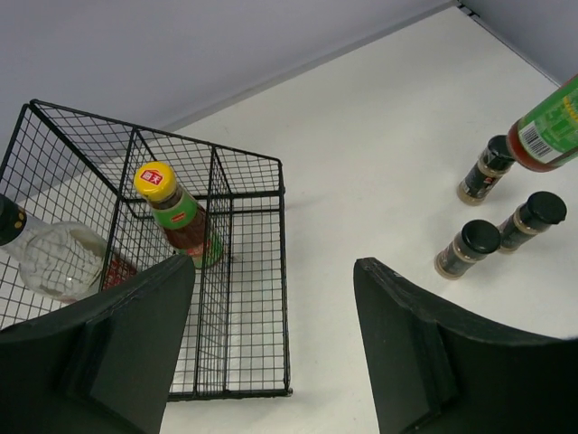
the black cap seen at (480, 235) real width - 3.9 centimeters.
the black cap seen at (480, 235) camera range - 37.6 centimeters.
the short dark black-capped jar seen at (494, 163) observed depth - 42.3 centimeters.
